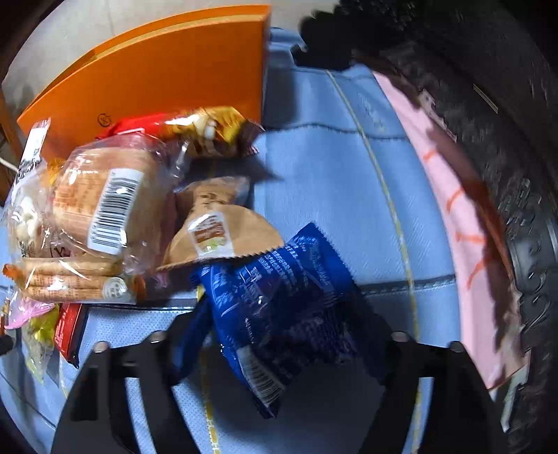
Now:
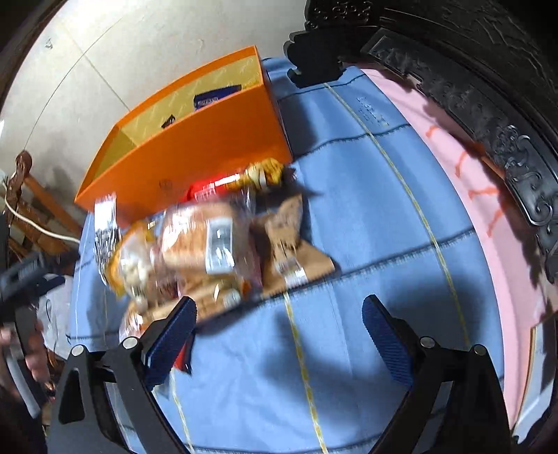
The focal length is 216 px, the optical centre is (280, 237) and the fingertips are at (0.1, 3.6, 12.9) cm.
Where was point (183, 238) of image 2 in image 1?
[77, 188]
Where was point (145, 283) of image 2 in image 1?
[33, 240]
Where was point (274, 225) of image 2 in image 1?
[203, 201]
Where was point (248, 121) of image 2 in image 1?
[222, 59]
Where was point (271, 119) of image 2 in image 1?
[253, 64]
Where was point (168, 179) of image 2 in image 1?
[110, 114]
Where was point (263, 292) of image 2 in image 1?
[166, 292]
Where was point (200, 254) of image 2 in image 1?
[87, 216]
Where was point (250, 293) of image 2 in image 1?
[148, 290]
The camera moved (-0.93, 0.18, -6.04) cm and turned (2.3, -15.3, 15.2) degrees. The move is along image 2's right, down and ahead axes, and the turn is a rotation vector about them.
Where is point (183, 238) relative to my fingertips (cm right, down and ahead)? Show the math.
Match in image 1: (77, 188)
Lens distortion: too large to triangulate
Depth ≈ 16.1 cm
Right of the camera ≈ -7.8 cm
Down from the camera ≈ 0.1 cm
From the fingertips = (right, down, depth) − fingertips = (-7.8, 0.1, 16.1) − (0.1, 3.6, 12.9) = (-7.9, -3.5, 3.2) cm
Between the fingers? no
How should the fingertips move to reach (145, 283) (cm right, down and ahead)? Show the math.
Match in image 1: (33, 240)
Lens distortion: too large to triangulate
Depth ≈ 16.7 cm
Right of the camera ≈ -12.4 cm
Down from the camera ≈ 4.3 cm
From the fingertips = (right, down, depth) − fingertips = (-12.4, 4.3, 16.7) − (0.1, 3.6, 12.9) = (-12.5, 0.7, 3.8) cm
Between the fingers? no
